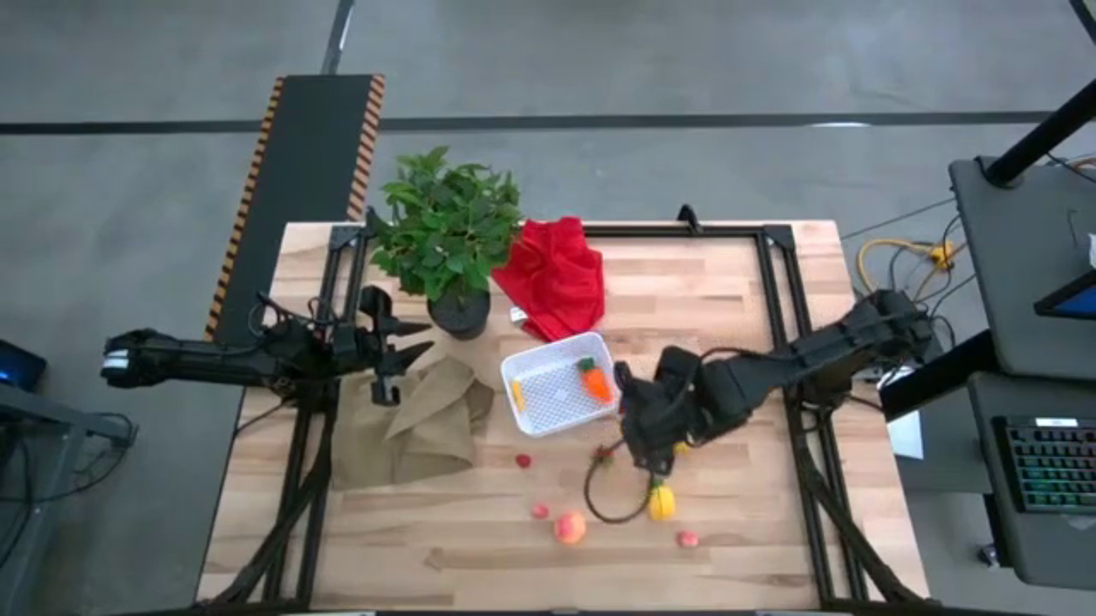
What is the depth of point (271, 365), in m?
0.846
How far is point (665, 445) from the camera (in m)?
0.661
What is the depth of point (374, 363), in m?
0.812
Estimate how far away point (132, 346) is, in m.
0.845
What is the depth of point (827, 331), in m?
0.629
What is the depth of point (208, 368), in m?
0.839
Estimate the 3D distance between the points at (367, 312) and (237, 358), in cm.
21.3
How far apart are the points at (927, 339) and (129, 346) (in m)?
1.128
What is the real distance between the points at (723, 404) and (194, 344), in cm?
76.8
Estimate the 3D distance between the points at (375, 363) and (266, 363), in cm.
18.4
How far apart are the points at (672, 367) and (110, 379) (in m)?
0.845
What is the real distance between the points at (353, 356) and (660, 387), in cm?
43.4
